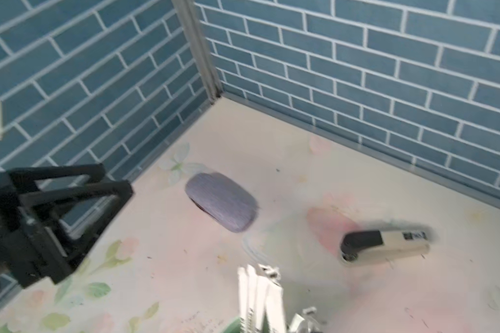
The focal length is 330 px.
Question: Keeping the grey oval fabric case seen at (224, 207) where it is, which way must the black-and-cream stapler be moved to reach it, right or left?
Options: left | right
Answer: left

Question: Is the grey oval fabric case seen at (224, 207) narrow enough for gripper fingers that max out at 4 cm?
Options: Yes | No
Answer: No

